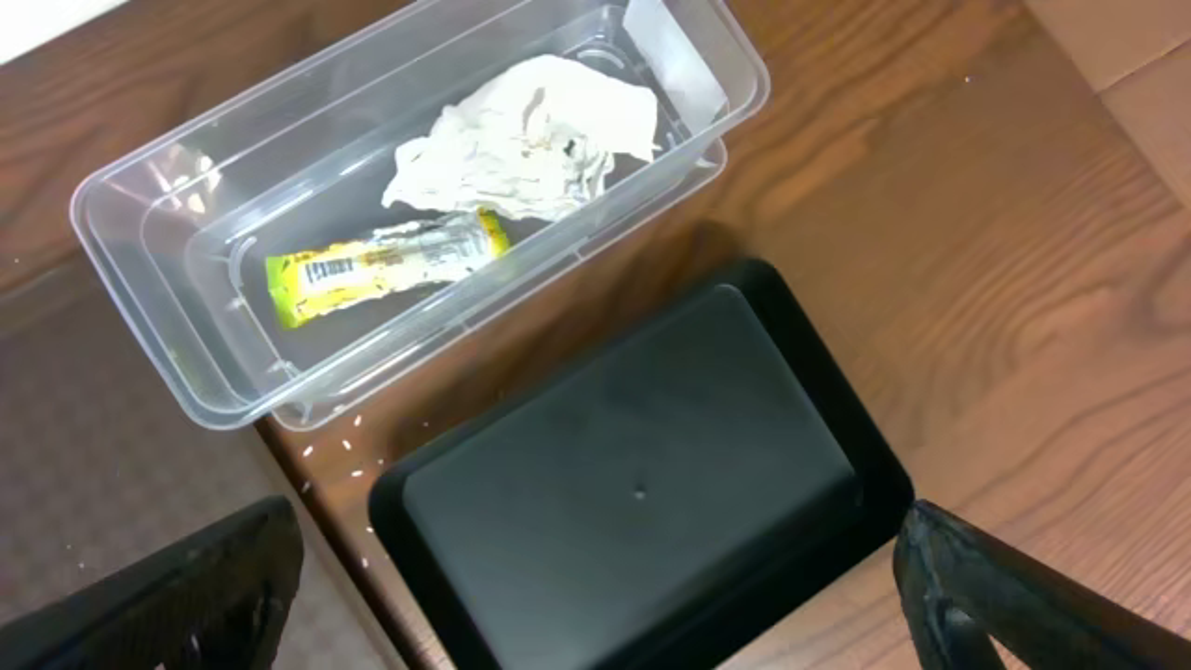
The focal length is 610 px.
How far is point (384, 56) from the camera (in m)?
0.31
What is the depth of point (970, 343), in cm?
40.7
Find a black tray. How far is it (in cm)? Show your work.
Pixel: (626, 518)
Opposite edges: (438, 634), (849, 387)
Size in the image = sqrt((849 - 438)^2 + (634 - 387)^2) = 480 px
True size ≈ 28.1 cm
Depth = focal length * true size / size in the image = 610 * 28.1 / 480 = 35.7 cm
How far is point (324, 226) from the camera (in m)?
0.37
